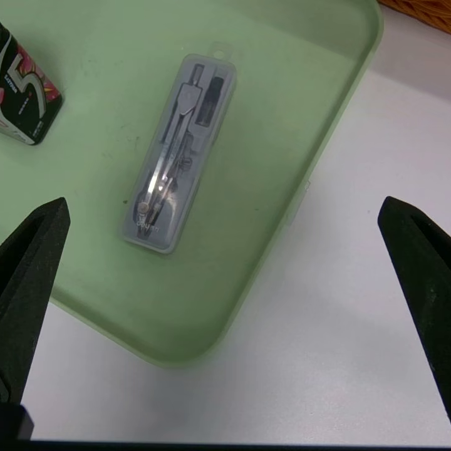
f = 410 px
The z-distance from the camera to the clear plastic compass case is 25.2 cm.
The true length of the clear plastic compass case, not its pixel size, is 12.5 cm.
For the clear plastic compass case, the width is 3.7 cm.
